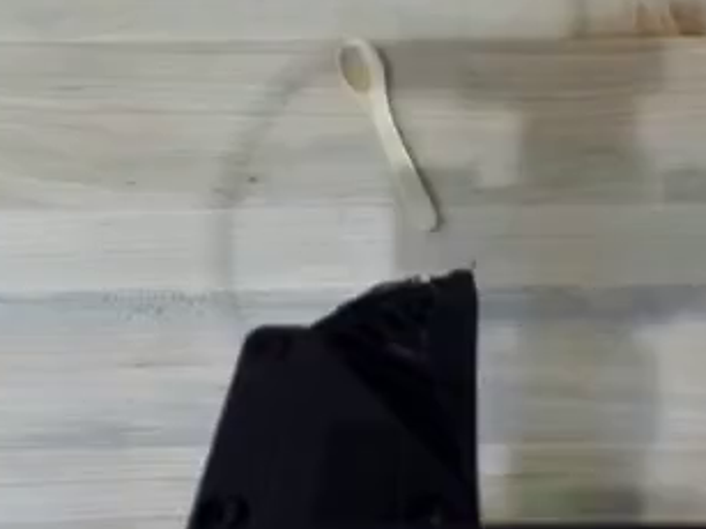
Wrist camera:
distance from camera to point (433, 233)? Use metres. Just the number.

0.463

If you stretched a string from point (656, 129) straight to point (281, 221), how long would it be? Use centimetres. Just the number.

21.3

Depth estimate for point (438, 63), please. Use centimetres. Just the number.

44.8

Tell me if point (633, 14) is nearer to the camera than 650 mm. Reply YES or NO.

YES

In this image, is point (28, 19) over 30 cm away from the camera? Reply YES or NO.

YES

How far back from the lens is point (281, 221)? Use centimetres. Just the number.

47.4

